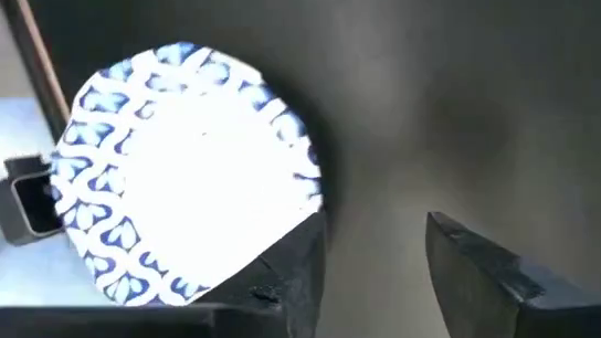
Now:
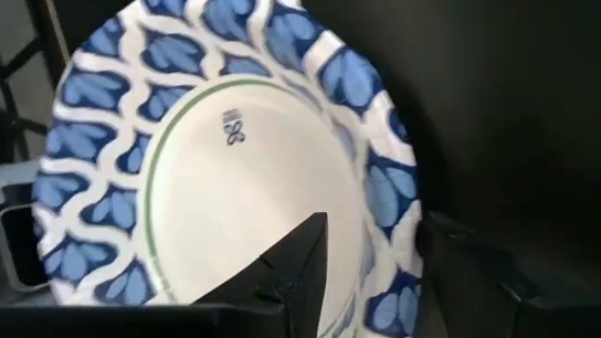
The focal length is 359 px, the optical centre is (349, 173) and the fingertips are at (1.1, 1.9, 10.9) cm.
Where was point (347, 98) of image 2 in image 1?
[284, 138]
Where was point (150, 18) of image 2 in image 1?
[156, 65]
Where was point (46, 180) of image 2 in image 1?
[63, 160]
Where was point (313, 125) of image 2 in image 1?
[261, 138]
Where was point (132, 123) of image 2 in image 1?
[127, 122]
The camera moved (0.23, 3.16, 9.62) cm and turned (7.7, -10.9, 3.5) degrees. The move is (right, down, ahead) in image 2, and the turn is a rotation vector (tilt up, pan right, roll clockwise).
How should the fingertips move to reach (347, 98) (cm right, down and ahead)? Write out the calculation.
Same point in image 1: (284, 138)
Lens distortion: small
Without the rotation = (284, 138) rotated by (-7.7, 10.9, -3.5) degrees = (353, 189)
Disparity in y = 189 − 98 = 91 px
Pixels from centre = 189 − 173 = 16 px
Depth = (focal length × move down − pixels from centre × move ahead) ÷ disparity = (359 × 3.16 − 16 × 9.62) ÷ 91 = (1134.44 − 153.92) ÷ 91 = 980.52 ÷ 91 = 10.8 cm
Right of the camera = (x − centre x) × depth ÷ focal length = (347 − 349) × 10.8 ÷ 359 = -0.1 cm
Down from the camera = (y − centre y) × depth ÷ focal length = (98 − 173) × 10.8 ÷ 359 = -2.3 cm
Offset = (right, down, depth) − fingertips = (-0.1, -2.3, 10.8) − (1.1, 1.9, 10.9) = (-1.2, -4.2, -0.1) cm
Would closing now pinch that exact spot? no
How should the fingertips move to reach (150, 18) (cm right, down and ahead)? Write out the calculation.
Same point in image 1: (156, 65)
Lens distortion: small
Without the rotation = (156, 65) rotated by (-7.7, 10.9, -3.5) degrees = (237, 131)
Disparity in y = 131 − 18 = 113 px
Pixels from centre = 131 − 173 = -42 px
Depth = (focal length × move down − pixels from centre × move ahead) ÷ disparity = (359 × 3.16 − (-42) × 9.62) ÷ 113 = (1134.44 − (-404.04)) ÷ 113 = 1538.48 ÷ 113 = 13.6 cm
Right of the camera = (x − centre x) × depth ÷ focal length = (150 − 349) × 13.6 ÷ 359 = -7.5 cm
Down from the camera = (y − centre y) × depth ÷ focal length = (18 − 173) × 13.6 ÷ 359 = -5.9 cm
Offset = (right, down, depth) − fingertips = (-7.5, -5.9, 13.6) − (1.1, 1.9, 10.9) = (-8.6, -7.8, 2.7) cm
Would closing now pinch that exact spot? no
